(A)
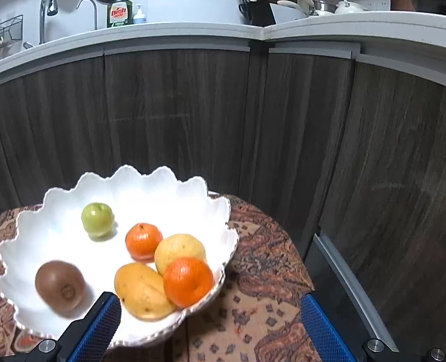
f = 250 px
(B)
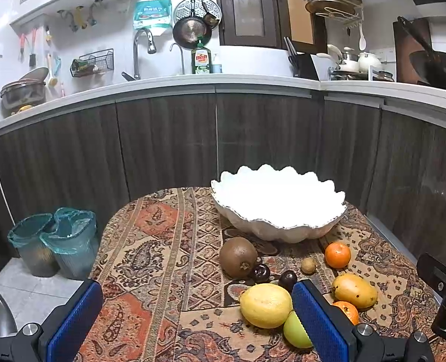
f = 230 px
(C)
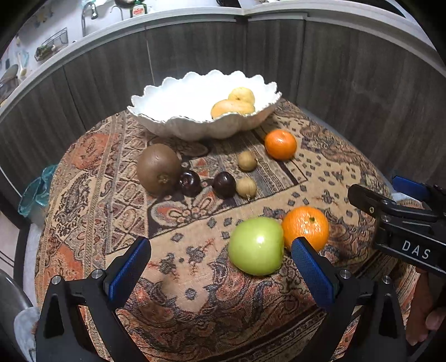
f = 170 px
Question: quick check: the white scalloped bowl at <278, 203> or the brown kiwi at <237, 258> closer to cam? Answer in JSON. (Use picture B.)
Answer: {"value": "brown kiwi"}

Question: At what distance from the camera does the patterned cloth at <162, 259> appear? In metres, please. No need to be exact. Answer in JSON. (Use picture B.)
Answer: {"value_m": 0.35}

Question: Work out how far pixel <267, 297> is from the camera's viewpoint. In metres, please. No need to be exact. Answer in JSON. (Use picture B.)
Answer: {"value_m": 0.23}

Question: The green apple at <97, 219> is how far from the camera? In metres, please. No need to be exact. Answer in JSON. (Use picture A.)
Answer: {"value_m": 0.30}

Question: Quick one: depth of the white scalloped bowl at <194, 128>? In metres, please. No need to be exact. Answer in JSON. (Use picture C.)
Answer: {"value_m": 0.21}

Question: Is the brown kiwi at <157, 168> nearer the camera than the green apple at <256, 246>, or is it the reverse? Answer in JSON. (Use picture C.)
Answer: {"value": "green apple"}

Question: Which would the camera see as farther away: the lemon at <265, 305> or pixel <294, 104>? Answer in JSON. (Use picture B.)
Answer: {"value": "pixel <294, 104>"}

